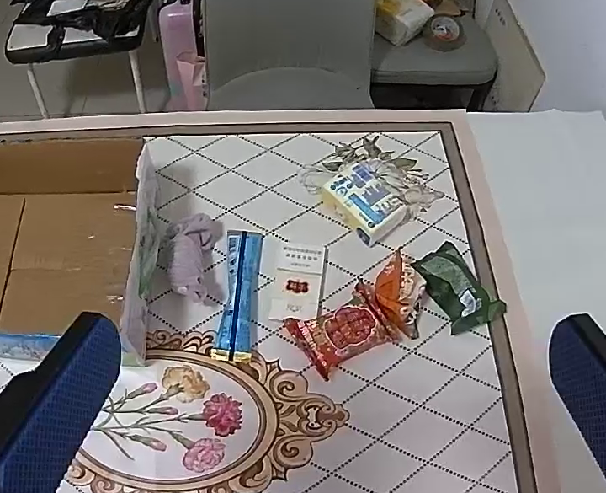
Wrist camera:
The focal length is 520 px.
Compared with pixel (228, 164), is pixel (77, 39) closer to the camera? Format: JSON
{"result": false}
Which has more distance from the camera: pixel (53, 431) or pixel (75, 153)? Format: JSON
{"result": "pixel (75, 153)"}
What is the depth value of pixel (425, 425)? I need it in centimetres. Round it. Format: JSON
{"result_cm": 58}
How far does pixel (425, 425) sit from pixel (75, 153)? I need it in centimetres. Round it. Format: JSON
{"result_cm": 56}
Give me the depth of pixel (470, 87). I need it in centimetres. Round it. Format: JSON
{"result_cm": 135}
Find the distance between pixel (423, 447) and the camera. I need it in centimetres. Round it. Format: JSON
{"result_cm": 56}
